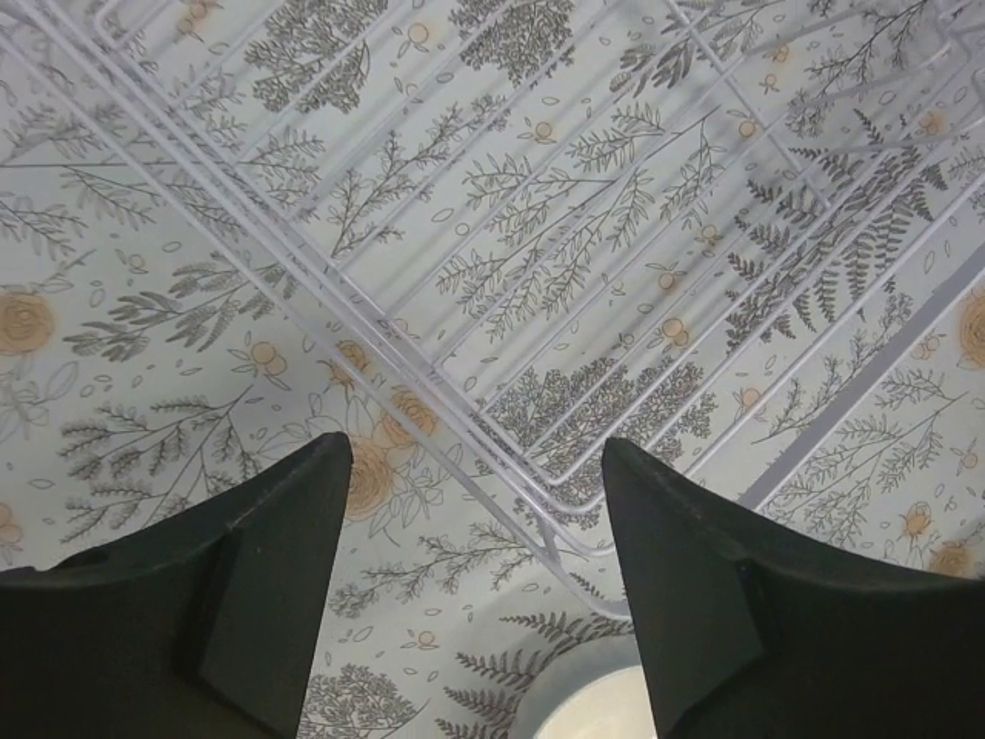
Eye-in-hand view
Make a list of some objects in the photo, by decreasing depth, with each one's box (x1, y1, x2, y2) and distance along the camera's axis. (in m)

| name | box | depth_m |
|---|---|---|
| white wire rack | [0, 0, 985, 619] | 0.273 |
| white round bowl | [509, 636, 657, 739] | 0.259 |

